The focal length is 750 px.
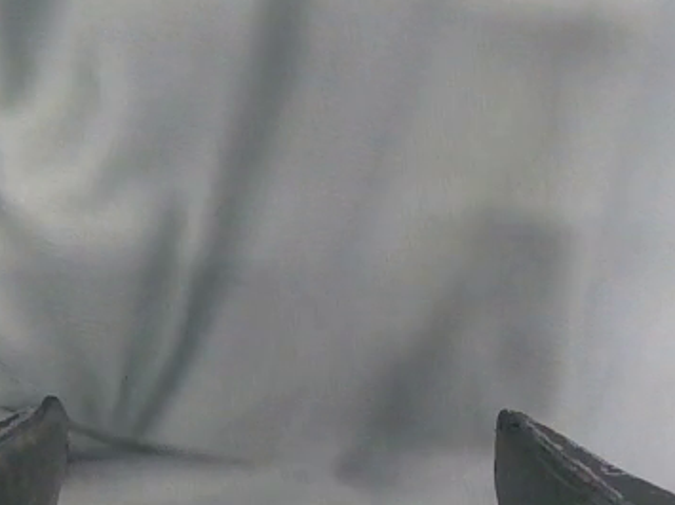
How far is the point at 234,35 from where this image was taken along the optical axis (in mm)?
150

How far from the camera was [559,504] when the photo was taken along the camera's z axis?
4.24 inches

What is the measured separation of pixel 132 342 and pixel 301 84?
0.067 meters

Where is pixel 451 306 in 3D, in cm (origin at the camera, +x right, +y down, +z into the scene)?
(2.8, 1.4, 18.3)

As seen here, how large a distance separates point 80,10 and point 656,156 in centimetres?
13.4

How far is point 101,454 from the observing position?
0.169 m

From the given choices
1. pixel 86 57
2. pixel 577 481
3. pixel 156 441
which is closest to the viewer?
pixel 577 481

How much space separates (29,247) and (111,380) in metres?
0.035

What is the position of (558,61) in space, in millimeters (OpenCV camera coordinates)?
(48, -42, 171)

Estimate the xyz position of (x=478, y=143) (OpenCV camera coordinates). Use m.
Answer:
(0.031, -0.024, 0.172)

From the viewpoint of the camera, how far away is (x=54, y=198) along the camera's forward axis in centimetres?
14.9

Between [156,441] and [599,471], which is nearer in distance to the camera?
[599,471]

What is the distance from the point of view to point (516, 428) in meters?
0.132

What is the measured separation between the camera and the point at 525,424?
0.130 m

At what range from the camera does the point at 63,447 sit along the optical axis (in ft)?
0.477

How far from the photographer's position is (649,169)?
0.612 feet

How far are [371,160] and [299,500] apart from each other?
3.51 inches

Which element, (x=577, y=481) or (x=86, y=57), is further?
(x=86, y=57)

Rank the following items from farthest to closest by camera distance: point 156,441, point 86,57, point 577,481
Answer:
1. point 156,441
2. point 86,57
3. point 577,481

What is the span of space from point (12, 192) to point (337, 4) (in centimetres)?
7.5

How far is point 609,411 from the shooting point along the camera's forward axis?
0.208 metres

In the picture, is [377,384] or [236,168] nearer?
[236,168]

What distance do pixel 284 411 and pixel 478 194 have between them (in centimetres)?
6.9
